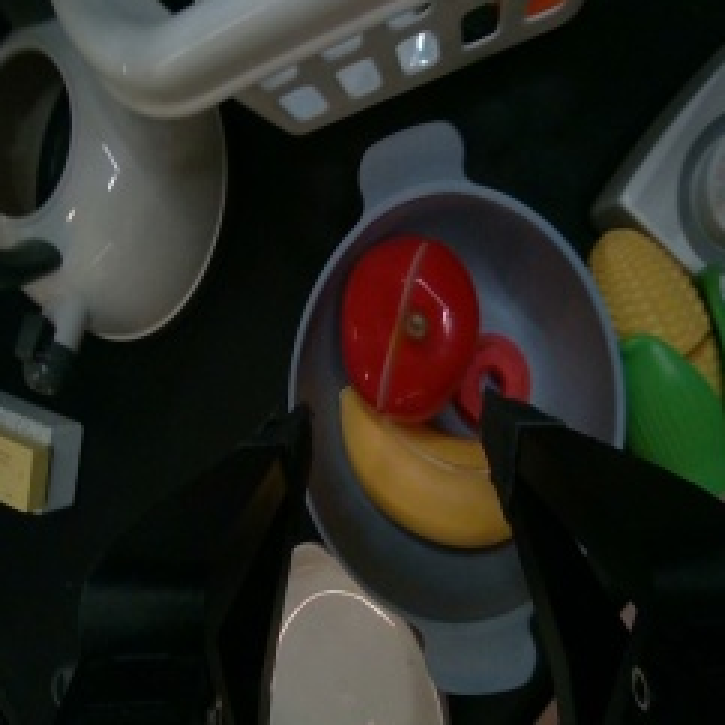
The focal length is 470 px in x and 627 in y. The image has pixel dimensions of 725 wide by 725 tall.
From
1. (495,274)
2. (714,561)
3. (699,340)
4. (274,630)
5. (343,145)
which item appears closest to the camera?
(714,561)

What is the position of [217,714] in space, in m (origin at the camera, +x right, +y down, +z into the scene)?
(-0.023, 0.042, 0.075)

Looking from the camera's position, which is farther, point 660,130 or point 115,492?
point 115,492

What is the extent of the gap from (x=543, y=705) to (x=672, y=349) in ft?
0.463

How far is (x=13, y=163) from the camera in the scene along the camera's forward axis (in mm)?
225

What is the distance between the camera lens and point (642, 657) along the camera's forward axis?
7.3 cm

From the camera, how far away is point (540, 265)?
177 millimetres

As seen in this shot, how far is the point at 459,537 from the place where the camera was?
0.620 ft

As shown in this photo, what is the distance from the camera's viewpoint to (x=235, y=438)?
25.4 centimetres

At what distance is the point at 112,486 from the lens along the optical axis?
0.278 metres

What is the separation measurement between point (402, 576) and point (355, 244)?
0.100 meters

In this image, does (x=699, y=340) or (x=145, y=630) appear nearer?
(x=145, y=630)

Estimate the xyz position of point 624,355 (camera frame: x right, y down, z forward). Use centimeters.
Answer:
(9.2, -0.2, 16.2)

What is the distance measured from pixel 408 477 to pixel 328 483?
3.4cm

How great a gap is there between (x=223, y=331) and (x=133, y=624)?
0.196m

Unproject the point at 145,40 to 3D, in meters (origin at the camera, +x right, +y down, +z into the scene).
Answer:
(-0.062, -0.069, 0.134)

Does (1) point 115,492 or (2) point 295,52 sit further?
(1) point 115,492

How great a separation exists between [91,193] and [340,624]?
0.187m

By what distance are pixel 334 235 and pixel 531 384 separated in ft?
0.363

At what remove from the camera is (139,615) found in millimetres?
71

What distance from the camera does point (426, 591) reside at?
0.184 meters

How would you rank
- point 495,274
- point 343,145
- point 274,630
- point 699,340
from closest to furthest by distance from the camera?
point 274,630 → point 699,340 → point 495,274 → point 343,145

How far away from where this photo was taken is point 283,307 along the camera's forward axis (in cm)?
24.7
